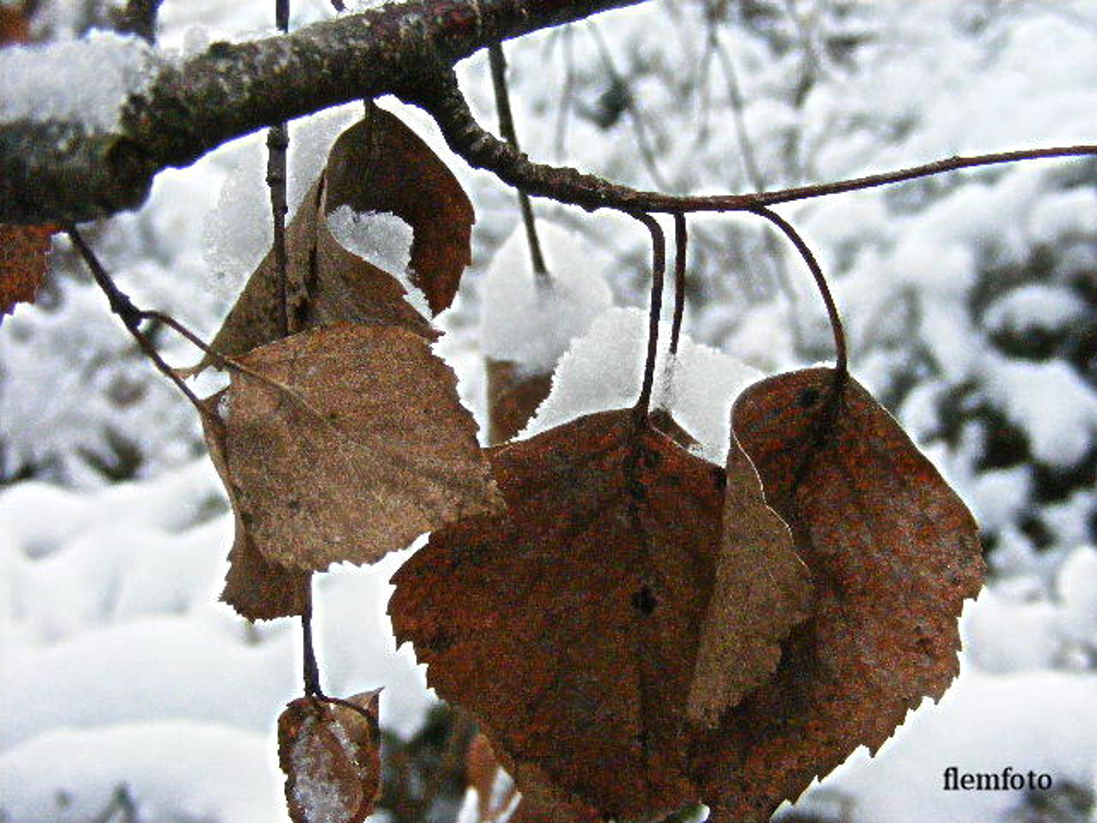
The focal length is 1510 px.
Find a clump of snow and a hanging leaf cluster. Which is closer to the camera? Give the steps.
Clump of snow: at (623, 378), depth ≈ 20.8 cm
Hanging leaf cluster: at (343, 384), depth ≈ 15.9 cm
Compare the depths: 15.9 < 20.8
Closer: hanging leaf cluster
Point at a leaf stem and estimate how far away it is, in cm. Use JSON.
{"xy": [652, 312], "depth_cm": 17.4}
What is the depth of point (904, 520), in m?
0.178
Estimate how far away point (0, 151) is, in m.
0.132
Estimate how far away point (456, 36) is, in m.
0.161
